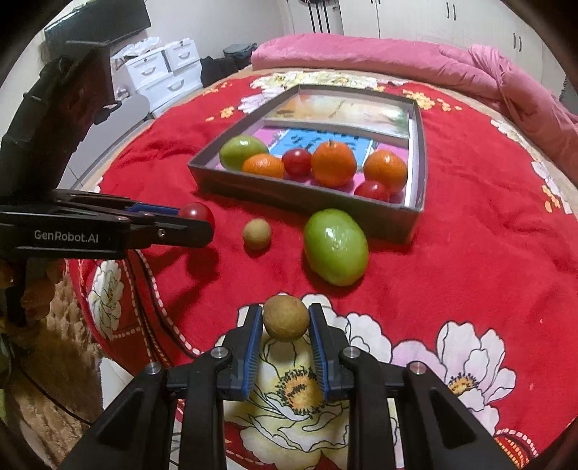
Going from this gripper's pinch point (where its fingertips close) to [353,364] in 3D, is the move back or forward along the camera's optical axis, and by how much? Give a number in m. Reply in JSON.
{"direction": "back", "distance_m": 0.058}

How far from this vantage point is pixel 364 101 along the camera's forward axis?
0.30 meters

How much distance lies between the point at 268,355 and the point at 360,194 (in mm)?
131

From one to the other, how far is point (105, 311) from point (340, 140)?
342mm

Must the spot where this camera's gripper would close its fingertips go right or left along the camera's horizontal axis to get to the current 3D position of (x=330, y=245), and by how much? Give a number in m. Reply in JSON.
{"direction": "right", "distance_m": 0.026}

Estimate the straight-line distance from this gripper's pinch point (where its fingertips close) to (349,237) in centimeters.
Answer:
6.2

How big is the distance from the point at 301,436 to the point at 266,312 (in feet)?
0.27

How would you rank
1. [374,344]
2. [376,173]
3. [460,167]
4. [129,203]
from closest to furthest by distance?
[374,344] → [129,203] → [376,173] → [460,167]

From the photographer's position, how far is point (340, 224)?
5.60 inches

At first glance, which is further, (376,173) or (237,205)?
(237,205)

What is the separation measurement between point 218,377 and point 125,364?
0.519ft

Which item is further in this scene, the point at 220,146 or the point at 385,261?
the point at 220,146

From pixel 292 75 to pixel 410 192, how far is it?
0.48m

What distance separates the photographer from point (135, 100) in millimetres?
806

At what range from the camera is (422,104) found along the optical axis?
28.8 cm

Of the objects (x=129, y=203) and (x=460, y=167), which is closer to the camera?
(x=129, y=203)

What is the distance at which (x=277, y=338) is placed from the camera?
108 millimetres

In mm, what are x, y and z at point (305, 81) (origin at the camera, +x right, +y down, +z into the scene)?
(44, -403, 405)

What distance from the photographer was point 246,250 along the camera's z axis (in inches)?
6.96

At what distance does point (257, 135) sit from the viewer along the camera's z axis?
10.99 inches

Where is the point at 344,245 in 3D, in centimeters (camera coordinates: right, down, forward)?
(3.6, -0.5, 13.7)

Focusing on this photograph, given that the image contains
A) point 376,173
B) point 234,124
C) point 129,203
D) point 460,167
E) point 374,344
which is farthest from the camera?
point 234,124

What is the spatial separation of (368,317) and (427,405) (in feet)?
0.28

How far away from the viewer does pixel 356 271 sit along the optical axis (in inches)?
5.41

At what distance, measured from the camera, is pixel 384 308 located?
5.13 inches

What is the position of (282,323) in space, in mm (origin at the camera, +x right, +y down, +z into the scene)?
(-2, 34, 105)

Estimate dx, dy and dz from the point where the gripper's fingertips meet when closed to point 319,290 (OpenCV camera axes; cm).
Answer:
(2.2, -1.0, 2.3)
